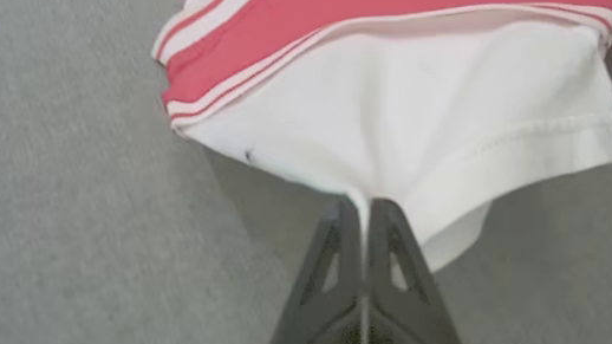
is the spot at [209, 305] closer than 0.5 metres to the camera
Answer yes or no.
yes
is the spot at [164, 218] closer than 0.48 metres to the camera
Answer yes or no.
yes
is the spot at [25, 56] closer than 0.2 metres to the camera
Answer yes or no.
no
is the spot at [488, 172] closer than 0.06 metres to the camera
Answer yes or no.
no
